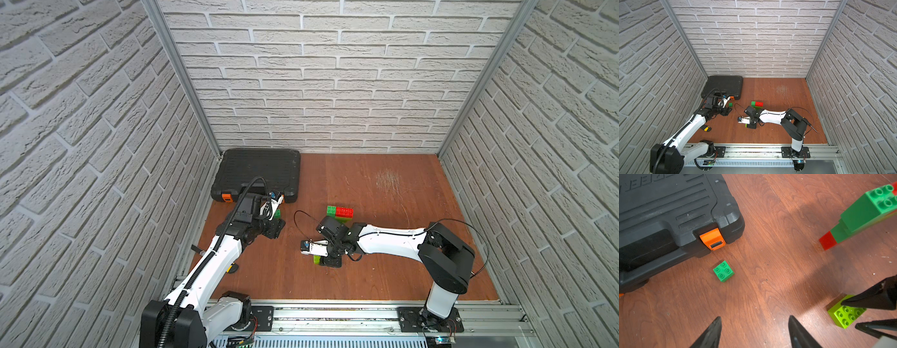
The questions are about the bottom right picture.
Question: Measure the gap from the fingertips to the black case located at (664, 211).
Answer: The black case located at (664, 211) sits 9.1 inches from the gripper's fingertips.

